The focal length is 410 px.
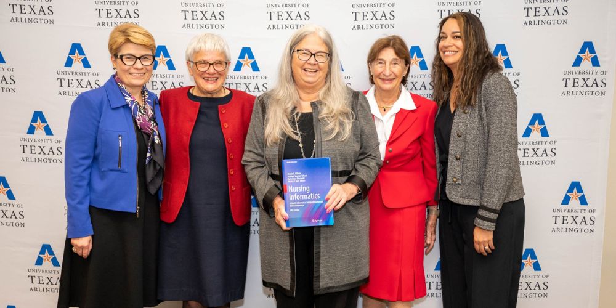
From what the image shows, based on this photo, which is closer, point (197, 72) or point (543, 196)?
point (197, 72)

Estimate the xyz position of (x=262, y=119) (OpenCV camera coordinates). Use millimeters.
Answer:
(-224, -170, 2004)

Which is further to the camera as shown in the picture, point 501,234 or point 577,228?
point 577,228

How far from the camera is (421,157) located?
7.65 ft

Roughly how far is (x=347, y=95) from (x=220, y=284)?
3.88 ft

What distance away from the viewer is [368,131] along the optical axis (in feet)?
6.55

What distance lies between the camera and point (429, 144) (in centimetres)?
230

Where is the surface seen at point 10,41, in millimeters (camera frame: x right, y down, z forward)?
(-2124, -803, 2930)

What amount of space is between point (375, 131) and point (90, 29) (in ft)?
7.25

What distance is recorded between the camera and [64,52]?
2.93 m

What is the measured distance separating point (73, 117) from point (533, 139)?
9.43 ft

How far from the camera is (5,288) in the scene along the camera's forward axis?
10.2 feet

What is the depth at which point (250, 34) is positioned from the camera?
2.90 metres

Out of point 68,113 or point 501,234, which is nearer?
point 501,234

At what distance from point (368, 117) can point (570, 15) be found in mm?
1854

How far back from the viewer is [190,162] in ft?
6.92

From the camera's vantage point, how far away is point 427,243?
8.32 feet

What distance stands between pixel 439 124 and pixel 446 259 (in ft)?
2.58

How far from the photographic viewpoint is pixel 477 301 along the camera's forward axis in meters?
2.13

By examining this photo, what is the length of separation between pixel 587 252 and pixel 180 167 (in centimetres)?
286

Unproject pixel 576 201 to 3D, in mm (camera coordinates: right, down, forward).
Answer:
(1912, 335, 2916)
